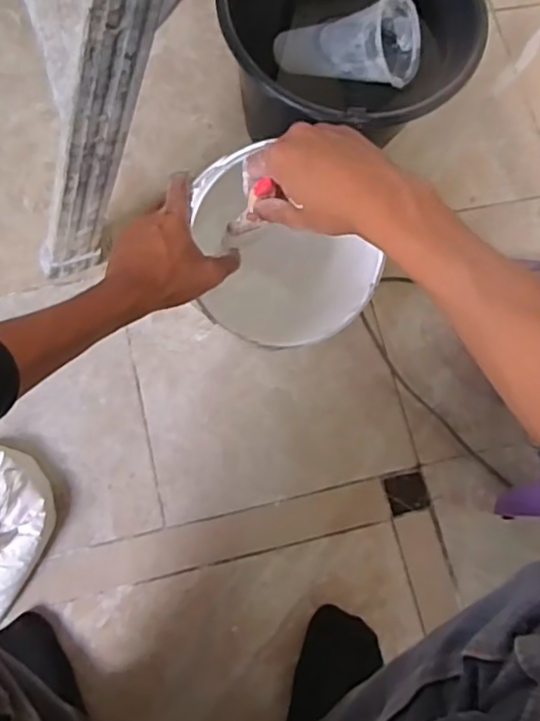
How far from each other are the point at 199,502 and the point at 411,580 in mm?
244

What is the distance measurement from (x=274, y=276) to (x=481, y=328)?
353mm

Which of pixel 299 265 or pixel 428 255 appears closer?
pixel 428 255

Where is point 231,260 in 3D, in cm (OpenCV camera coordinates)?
(-3.4, -8.7, 50.6)

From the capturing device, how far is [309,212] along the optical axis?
0.427 m

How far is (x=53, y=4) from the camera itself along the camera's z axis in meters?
0.505

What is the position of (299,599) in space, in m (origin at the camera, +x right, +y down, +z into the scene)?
(0.029, 0.251, 0.648)

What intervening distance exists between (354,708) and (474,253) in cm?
35.4

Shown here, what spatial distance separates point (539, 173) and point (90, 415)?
2.121ft

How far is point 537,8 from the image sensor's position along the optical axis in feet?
2.788

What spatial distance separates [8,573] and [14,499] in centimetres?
7.6

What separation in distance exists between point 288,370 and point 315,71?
1.096ft

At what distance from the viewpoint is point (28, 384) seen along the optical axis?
38.1cm

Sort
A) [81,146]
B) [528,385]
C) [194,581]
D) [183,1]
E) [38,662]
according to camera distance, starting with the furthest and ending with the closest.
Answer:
1. [183,1]
2. [194,581]
3. [38,662]
4. [81,146]
5. [528,385]

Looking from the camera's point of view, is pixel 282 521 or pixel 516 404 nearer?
pixel 516 404

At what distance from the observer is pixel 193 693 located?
617mm

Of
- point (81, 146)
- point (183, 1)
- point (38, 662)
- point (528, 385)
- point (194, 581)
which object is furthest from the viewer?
point (183, 1)

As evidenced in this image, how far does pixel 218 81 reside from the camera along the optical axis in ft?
2.581

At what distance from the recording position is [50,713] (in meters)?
0.452

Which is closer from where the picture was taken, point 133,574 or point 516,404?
point 516,404

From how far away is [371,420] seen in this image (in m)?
0.699

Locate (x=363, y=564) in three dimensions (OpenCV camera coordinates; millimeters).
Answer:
(99, 219, 665)

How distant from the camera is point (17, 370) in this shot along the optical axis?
350 millimetres
